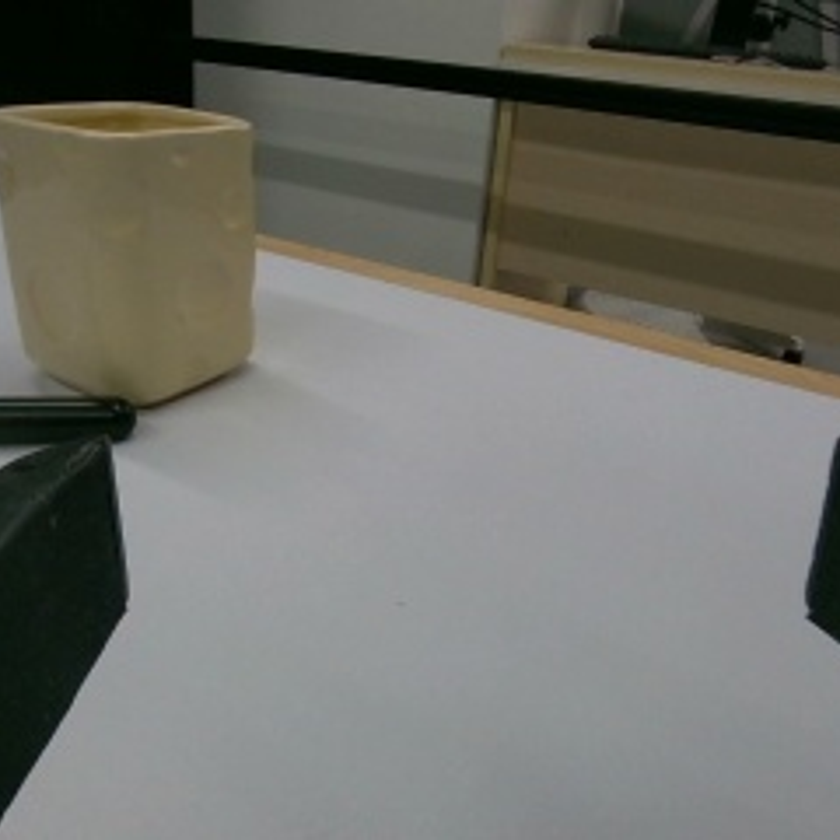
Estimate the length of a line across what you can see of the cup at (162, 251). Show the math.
True span ≈ 9.7 cm
Opposite edges: (8, 258), (252, 247)
Apparent span = sqrt((252 - 8)^2 + (258 - 247)^2) = 244 px
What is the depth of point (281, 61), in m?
1.328
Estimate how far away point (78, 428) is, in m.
0.287
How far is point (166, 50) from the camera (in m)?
1.388
